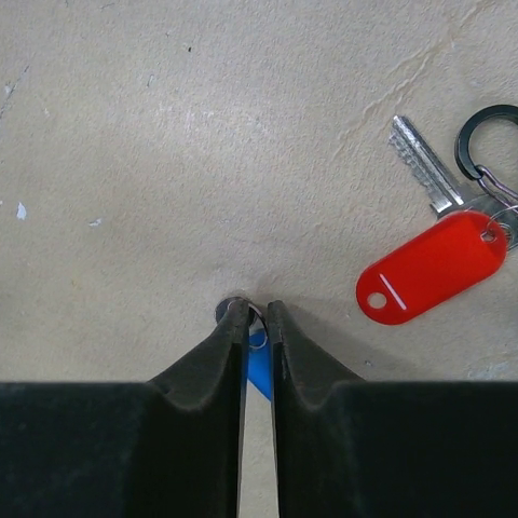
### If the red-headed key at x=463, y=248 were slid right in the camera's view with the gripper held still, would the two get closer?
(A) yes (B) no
(B) no

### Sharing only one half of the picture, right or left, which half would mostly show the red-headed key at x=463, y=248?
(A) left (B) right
(B) right

